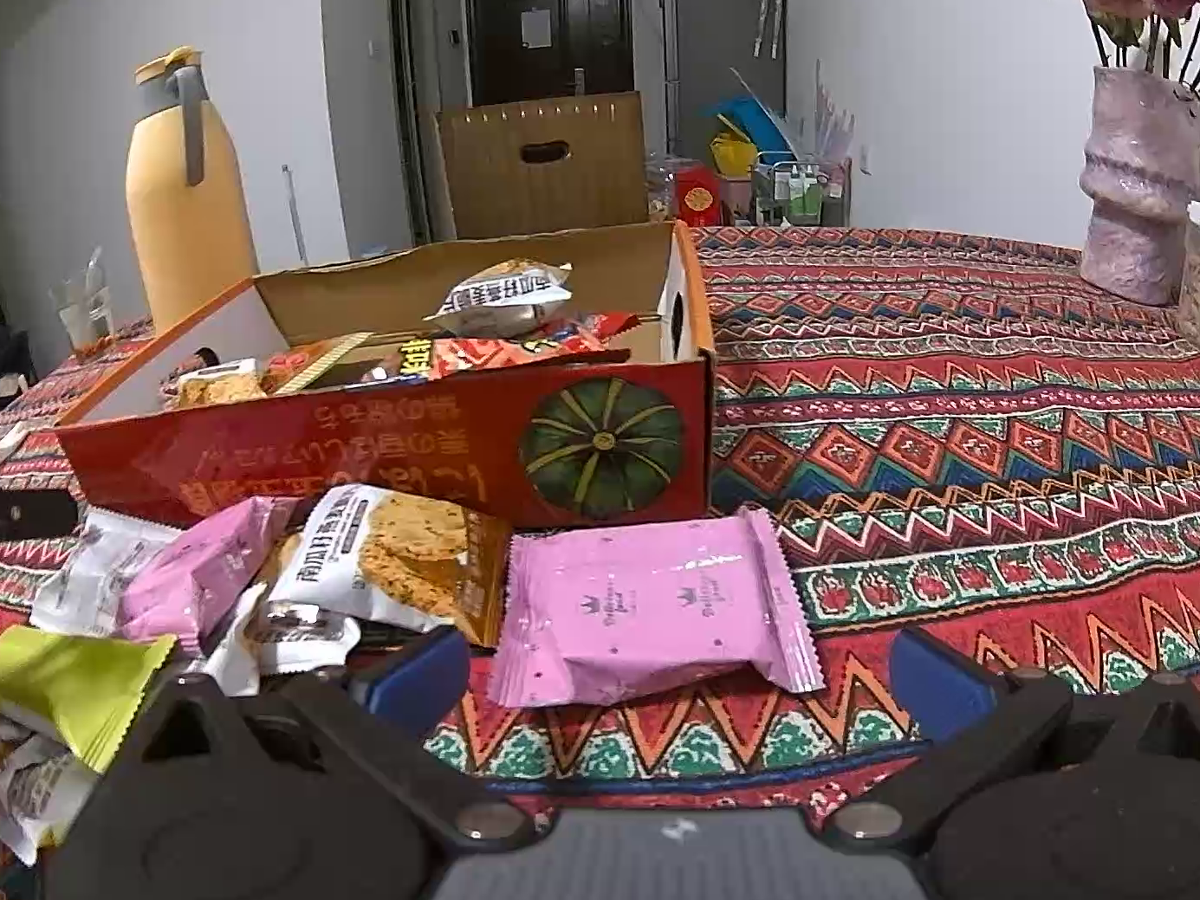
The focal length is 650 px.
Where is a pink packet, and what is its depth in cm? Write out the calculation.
Position in the image: (615, 614)
Endpoints: (505, 618), (798, 599)
Size in pixels = sqrt((798 - 505)**2 + (618 - 599)**2) = 294 px
Actual size ~ 9.2 cm
Depth = focal length * actual size / size in pixels = 650 * 9.2 / 294 = 20.3 cm
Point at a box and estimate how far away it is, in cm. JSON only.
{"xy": [533, 165], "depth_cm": 107.3}
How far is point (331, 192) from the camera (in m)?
2.30
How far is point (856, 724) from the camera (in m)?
0.17
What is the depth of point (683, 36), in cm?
243.7
